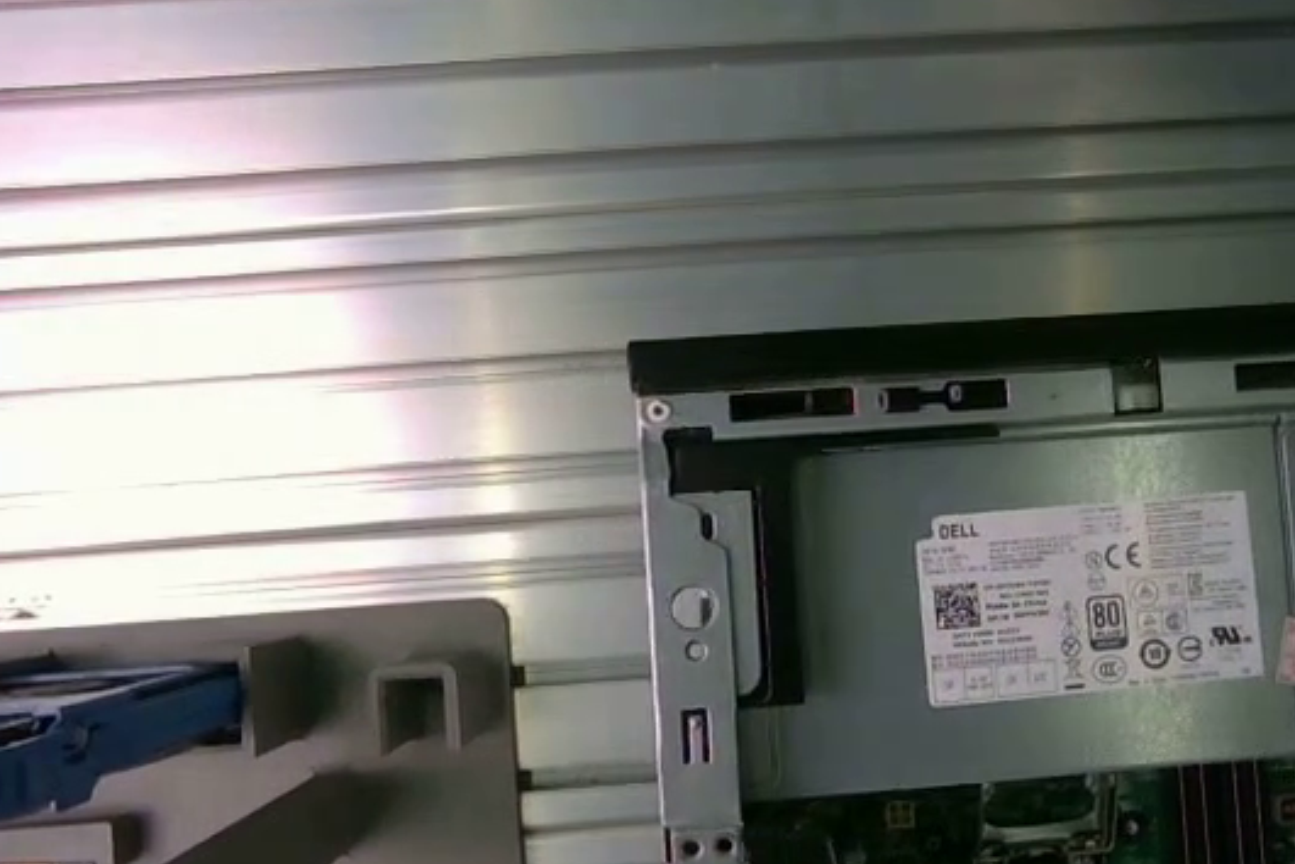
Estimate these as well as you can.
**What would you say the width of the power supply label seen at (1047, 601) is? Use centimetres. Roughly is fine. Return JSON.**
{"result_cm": 4}

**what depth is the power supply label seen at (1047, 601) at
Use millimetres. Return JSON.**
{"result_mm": 218}

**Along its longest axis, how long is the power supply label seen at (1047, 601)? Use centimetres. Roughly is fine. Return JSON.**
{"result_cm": 8}

